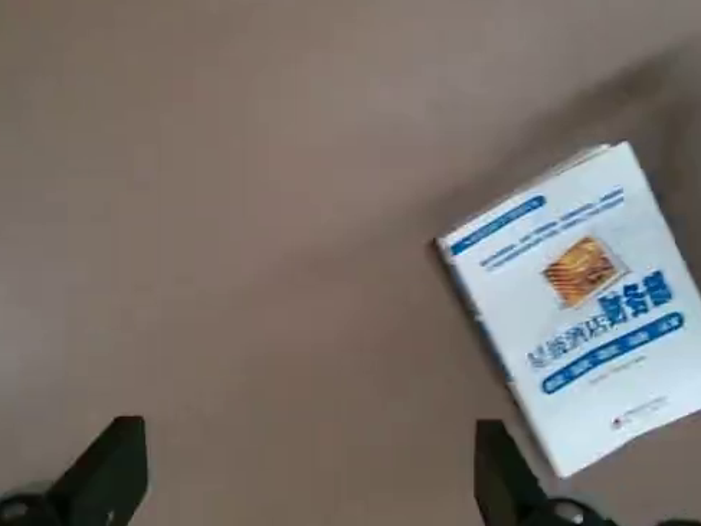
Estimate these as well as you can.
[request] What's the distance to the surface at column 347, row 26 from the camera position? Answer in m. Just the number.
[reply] 0.44
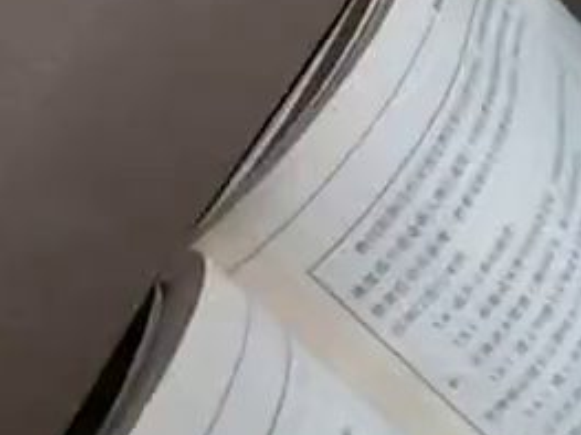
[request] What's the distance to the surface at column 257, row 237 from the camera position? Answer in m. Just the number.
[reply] 0.19
